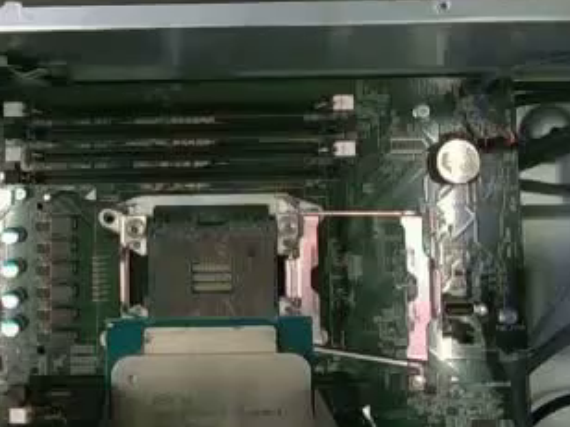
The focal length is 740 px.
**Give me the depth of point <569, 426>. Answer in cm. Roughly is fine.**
38 cm, roughly.

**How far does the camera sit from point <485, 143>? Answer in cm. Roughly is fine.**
Roughly 36 cm from the viewpoint.

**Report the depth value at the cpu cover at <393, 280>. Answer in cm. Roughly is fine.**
Depth: 35 cm.

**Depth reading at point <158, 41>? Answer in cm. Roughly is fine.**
Around 27 cm.

